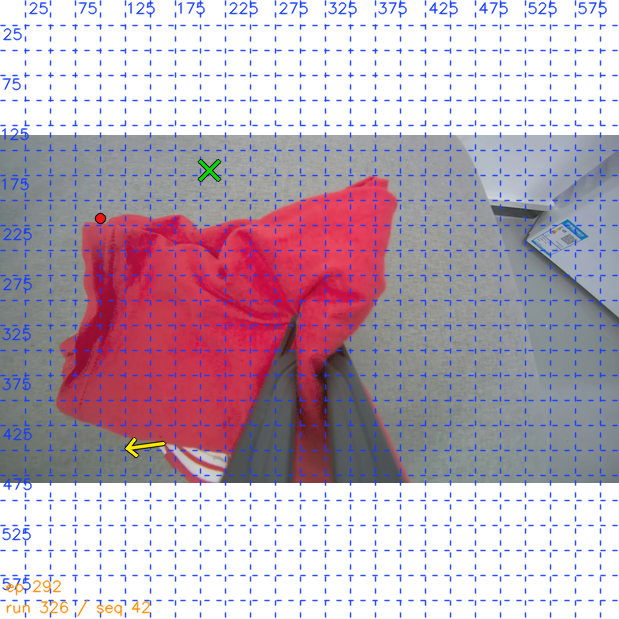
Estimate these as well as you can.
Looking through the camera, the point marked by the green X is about 0.253 meters away.
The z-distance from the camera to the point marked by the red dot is 0.220 meters.
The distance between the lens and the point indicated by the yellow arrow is 0.171 meters.
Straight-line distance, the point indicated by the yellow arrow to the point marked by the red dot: 0.209 meters.
